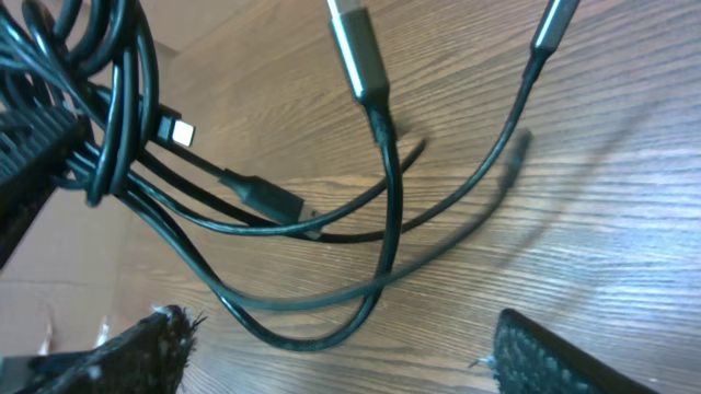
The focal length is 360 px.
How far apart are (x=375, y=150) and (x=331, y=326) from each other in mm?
195

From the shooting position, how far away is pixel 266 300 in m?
0.46

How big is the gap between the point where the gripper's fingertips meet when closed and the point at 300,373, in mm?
344

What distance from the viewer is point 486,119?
31.2cm

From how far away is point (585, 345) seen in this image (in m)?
0.23

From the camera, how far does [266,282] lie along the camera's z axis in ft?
1.53

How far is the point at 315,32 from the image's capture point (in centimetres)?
51.7

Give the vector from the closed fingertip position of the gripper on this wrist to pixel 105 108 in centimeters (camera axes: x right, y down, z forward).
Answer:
(-8.4, -6.5, 2.8)

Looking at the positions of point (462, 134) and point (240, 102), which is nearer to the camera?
point (462, 134)

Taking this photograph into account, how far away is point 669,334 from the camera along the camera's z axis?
207mm

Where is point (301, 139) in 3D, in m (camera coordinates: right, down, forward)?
(-0.062, -0.075, 0.484)

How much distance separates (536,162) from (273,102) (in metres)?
0.40

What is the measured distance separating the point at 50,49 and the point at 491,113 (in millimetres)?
297

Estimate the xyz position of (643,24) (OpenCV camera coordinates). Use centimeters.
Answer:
(20.9, -12.1, 24.9)

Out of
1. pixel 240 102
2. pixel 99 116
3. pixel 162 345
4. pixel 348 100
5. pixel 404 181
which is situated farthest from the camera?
pixel 240 102

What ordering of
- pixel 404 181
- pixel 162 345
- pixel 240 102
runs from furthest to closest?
pixel 240 102 > pixel 404 181 > pixel 162 345

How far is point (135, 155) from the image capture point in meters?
0.12

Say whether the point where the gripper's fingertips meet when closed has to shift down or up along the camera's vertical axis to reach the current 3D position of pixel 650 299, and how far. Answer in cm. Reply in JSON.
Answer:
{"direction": "down", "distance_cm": 2.9}

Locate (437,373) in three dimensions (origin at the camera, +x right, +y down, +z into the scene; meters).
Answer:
(0.074, 0.147, 0.292)

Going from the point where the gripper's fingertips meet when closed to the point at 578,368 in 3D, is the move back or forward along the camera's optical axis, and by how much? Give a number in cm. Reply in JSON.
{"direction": "back", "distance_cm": 3.0}

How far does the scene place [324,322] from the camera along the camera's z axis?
1.262 ft

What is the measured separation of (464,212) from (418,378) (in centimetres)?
14.7

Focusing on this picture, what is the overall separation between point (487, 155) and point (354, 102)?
19.4 cm

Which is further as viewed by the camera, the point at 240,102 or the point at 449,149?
the point at 240,102

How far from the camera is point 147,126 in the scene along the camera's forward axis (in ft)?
0.38

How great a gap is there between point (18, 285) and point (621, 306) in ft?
3.29

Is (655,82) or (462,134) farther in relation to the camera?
(462,134)
